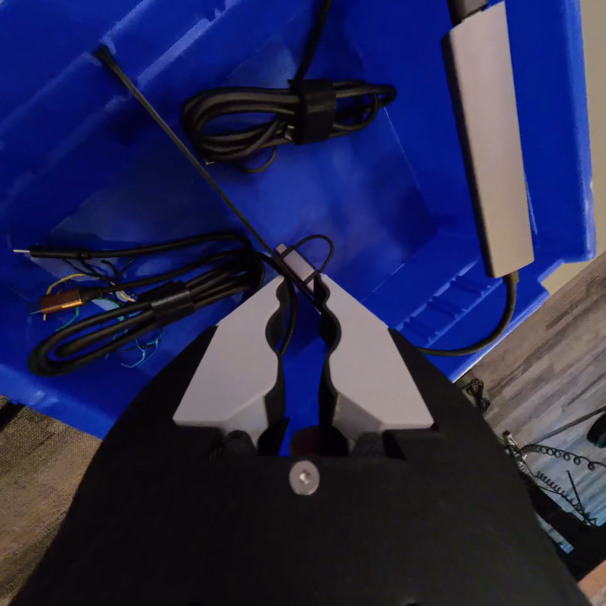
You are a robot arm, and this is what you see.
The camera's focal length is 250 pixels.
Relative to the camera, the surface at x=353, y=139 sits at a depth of 18.2 cm.
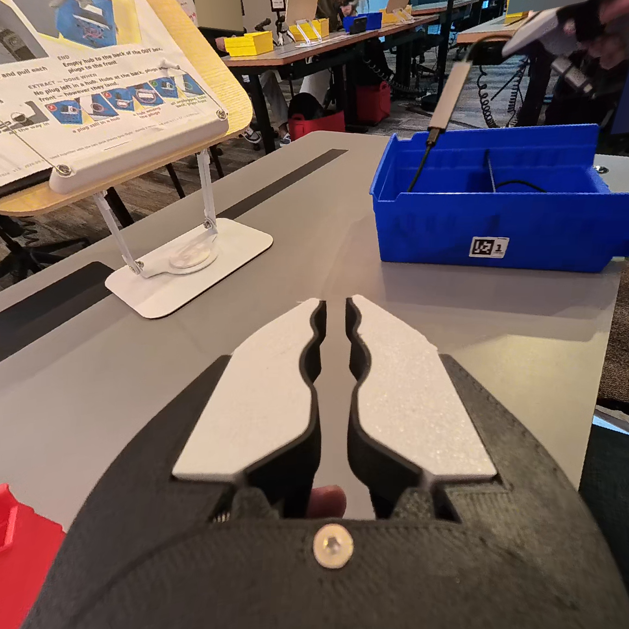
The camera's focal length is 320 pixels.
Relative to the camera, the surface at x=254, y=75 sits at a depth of 230.3 cm.
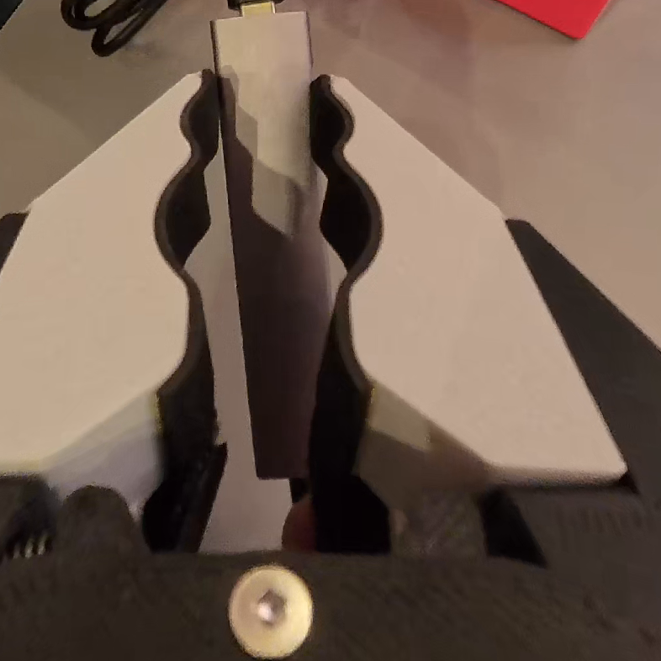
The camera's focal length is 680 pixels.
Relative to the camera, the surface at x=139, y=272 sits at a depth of 8.3 cm.
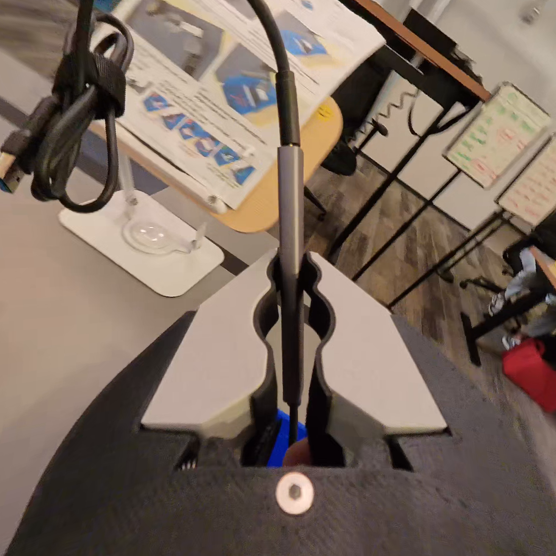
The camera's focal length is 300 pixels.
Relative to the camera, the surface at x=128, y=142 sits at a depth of 39.1 cm.
